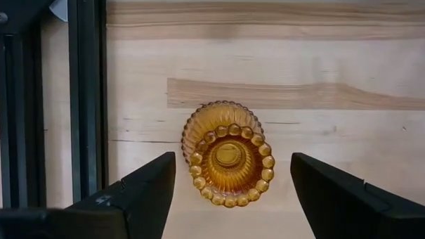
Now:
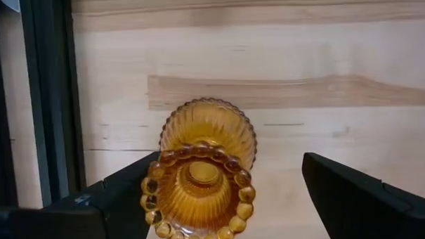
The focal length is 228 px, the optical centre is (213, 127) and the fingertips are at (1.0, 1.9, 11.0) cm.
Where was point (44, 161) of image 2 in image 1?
[77, 150]
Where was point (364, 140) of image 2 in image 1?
[349, 138]
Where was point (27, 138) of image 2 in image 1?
[59, 129]
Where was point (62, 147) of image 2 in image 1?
[93, 137]
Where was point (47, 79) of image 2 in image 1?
[84, 78]
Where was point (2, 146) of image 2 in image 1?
[37, 136]
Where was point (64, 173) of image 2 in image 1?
[93, 159]
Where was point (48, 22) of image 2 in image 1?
[89, 31]
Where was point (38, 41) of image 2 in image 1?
[80, 46]
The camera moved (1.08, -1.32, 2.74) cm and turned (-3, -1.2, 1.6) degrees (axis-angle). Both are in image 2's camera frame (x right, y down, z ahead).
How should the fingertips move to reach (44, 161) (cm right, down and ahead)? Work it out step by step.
Match in image 1: (77, 150)
Lens distortion: small
Corrected for the turn = (77, 150) rotated by (3, 1.2, -1.6) degrees = (84, 141)
Shift in x = 84 - 44 = 40 px
Pixels from centre = 84 - 213 = -129 px
Depth = (focal length * move right - pixels from centre * move ahead) / shift = (228 * 1.08 - (-129) * 2.74) / 40 = (246.24 - (-353.46)) / 40 = 599.7 / 40 = 15.0 cm
Right of the camera = (x - centre x) * depth / focal length = (44 - 213) * 15.0 / 228 = -11.1 cm
Down from the camera = (y - centre y) * depth / focal length = (161 - 127) * 15.0 / 228 = 2.2 cm
Offset = (right, down, depth) - fingertips = (-11.1, 2.2, 15.0) - (1.0, 1.9, 11.0) = (-12.1, 0.3, 4.0) cm
Would closing now pinch that exact spot? no
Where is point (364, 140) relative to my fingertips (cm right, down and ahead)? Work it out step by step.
Match in image 1: (349, 138)
Lens distortion: small
Corrected for the turn = (349, 138) rotated by (3, 1.2, -1.6) degrees = (356, 122)
Shift in y = 122 - 140 = -18 px
Pixels from centre = 122 - 127 = -5 px
Depth = (focal length * move down - pixels from centre * move ahead) / shift = (228 * (-1.32) - (-5) * 2.74) / (-18) = (-300.96 - (-13.7)) / (-18) = -287.26 / (-18) = 16.0 cm
Right of the camera: about 10.8 cm
Down from the camera: about 0.9 cm
Offset = (right, down, depth) - fingertips = (10.8, 0.9, 16.0) - (1.0, 1.9, 11.0) = (9.8, -1.0, 5.0) cm
Would closing now pinch that exact spot? no
